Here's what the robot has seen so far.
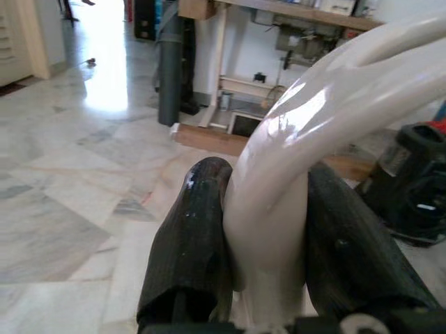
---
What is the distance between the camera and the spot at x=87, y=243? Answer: 34.8 inches
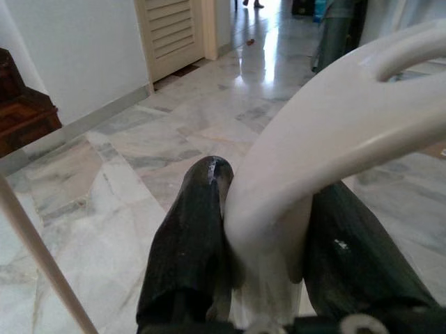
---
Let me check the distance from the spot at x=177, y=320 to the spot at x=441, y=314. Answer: 2.6 inches
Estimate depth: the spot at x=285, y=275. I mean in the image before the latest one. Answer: 2.6 inches
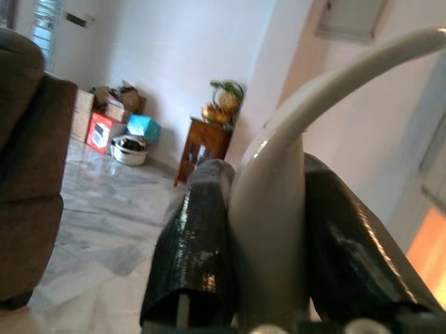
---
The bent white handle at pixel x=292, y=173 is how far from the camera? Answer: 2.5 inches
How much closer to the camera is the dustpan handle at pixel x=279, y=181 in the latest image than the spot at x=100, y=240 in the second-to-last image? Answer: 34.4 inches
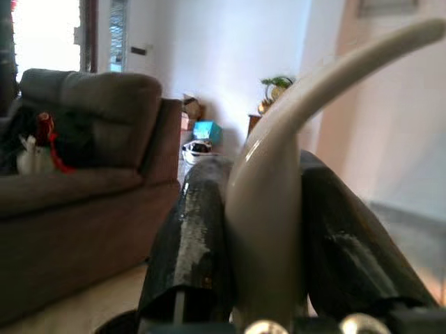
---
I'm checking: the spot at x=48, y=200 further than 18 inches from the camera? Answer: Yes
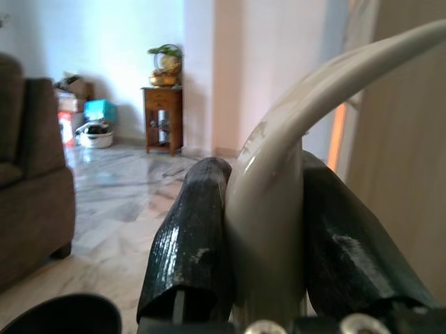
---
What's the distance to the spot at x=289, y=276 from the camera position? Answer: 2.7 inches
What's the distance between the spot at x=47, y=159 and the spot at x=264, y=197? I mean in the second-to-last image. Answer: 46.7 inches
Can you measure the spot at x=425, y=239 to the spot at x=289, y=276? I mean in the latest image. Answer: 36.2 inches
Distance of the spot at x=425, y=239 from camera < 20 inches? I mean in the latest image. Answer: No
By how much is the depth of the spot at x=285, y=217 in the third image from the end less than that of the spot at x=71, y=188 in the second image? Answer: 41.7 inches
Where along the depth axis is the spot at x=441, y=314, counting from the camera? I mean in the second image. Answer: 2.7 inches
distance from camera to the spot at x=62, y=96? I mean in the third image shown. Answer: 33.9 inches
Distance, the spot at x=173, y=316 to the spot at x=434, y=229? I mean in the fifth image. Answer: 35.9 inches
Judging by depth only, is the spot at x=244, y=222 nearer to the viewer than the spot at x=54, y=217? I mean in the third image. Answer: Yes
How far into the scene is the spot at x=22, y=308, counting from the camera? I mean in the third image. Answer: 41.0 inches
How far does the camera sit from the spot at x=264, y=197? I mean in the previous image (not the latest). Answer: 2.5 inches
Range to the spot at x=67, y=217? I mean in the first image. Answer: 37.5 inches
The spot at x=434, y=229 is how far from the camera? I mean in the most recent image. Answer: 30.2 inches
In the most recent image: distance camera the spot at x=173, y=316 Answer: 3.6 inches
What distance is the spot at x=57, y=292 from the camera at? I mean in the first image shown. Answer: 30.4 inches
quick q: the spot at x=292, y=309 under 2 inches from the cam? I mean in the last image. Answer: No
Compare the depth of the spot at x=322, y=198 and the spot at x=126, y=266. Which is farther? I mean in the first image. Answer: The spot at x=126, y=266
